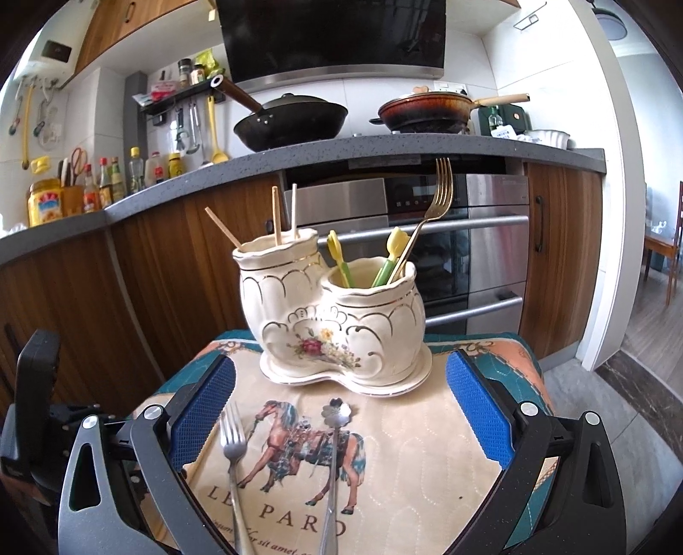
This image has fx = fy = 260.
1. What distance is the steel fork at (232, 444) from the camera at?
19.1 cm.
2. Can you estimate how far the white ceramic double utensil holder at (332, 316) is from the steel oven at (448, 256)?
43.6 cm.
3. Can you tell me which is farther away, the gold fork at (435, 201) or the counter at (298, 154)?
The counter.
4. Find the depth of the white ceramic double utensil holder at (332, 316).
20.9 cm.
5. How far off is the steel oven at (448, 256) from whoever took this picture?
55.8 cm.
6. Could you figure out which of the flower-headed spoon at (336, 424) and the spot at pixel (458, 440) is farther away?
The flower-headed spoon at (336, 424).
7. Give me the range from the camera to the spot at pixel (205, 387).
7.8 cm.
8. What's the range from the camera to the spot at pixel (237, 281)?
53.5 cm.
